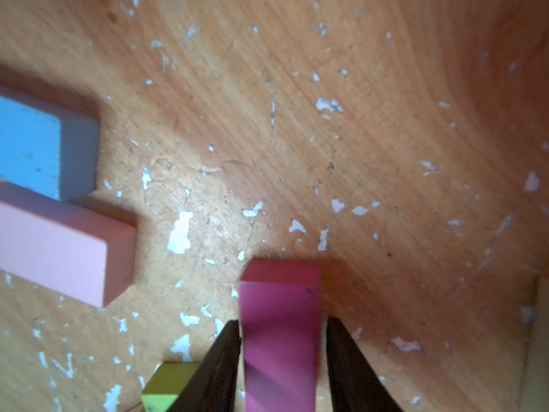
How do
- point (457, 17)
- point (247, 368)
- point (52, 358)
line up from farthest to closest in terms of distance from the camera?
1. point (52, 358)
2. point (247, 368)
3. point (457, 17)

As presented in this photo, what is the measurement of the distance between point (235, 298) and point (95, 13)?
0.371ft

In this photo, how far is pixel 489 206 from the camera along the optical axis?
0.254ft

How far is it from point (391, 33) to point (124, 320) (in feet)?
0.52

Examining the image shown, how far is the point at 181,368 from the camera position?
0.11 metres

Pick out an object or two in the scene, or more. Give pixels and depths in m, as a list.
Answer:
- magenta block (280,332): 0.082 m

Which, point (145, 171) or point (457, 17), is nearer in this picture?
point (457, 17)

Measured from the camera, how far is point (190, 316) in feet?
0.36

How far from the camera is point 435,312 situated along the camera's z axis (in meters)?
0.09

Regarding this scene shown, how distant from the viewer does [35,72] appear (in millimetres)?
93

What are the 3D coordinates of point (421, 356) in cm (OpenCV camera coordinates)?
(6.2, 5.9, 9.5)

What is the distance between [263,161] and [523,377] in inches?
5.23

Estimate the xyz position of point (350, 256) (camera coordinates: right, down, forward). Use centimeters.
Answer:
(3.0, 1.8, 9.0)

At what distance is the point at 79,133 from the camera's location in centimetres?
8.6

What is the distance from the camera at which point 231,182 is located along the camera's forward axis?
91 millimetres

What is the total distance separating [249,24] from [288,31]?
13 mm

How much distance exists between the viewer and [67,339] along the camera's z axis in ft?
0.42

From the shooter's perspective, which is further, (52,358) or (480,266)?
(52,358)
